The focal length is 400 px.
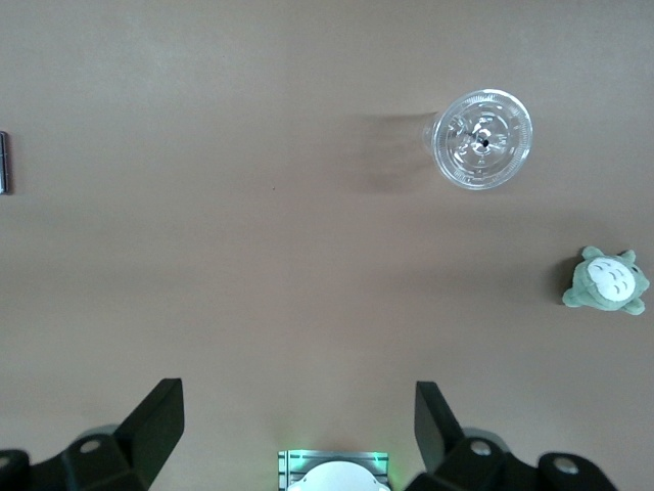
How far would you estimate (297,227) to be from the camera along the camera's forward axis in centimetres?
57.0

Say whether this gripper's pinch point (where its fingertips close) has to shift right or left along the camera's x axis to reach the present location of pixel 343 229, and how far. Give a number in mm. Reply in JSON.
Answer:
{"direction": "right", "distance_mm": 31}

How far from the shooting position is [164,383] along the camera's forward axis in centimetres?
14.1

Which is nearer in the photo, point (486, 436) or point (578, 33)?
point (578, 33)

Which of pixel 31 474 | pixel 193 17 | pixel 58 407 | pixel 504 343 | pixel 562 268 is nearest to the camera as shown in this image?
pixel 31 474

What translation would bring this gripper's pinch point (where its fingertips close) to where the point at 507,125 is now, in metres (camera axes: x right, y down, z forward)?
(0.188, -0.181, 0.228)

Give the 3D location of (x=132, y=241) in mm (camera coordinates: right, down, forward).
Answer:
(-289, -8, 577)

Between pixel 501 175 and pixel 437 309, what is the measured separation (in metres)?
0.267

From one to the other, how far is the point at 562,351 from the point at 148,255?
66.4cm

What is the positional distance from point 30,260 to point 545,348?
2.653ft

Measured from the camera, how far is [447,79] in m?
0.509

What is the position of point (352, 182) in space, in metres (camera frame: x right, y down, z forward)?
(0.031, -0.089, 0.550)

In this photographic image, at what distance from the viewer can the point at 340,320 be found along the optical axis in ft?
2.020

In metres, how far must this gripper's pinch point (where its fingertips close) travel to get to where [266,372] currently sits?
0.512

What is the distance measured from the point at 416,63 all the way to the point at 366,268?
0.285 metres

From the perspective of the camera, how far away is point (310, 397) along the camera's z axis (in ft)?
2.167

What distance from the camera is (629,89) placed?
1.678 ft

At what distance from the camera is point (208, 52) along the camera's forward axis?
500 mm

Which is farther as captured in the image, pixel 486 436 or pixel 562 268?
pixel 486 436

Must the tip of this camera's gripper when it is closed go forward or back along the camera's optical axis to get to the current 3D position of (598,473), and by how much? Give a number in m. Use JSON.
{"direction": "back", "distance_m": 0.069}

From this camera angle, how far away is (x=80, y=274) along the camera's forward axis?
1.947ft

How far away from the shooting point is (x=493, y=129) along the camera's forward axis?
0.394 metres

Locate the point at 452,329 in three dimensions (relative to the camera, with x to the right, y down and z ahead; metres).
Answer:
(0.193, 0.130, 0.621)

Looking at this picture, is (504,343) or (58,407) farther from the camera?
(58,407)

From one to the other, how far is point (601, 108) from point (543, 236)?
183mm

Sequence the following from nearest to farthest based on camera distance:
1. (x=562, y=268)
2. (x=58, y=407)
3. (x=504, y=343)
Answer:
(x=562, y=268) → (x=504, y=343) → (x=58, y=407)

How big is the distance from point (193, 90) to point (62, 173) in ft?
0.729
